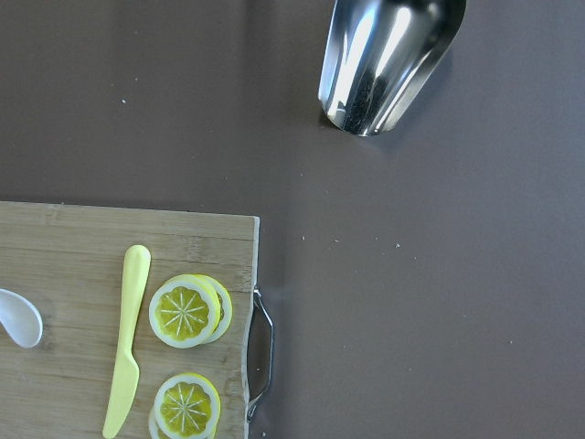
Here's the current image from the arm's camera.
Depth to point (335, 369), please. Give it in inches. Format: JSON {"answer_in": 14.5}
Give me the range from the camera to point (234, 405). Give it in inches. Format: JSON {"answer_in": 14.3}
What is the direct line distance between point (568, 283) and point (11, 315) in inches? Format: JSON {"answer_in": 18.7}
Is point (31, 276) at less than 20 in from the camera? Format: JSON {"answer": true}
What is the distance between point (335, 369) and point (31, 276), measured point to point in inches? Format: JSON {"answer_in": 11.2}
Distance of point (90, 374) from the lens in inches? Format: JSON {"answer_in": 14.8}
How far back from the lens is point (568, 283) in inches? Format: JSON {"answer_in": 13.7}
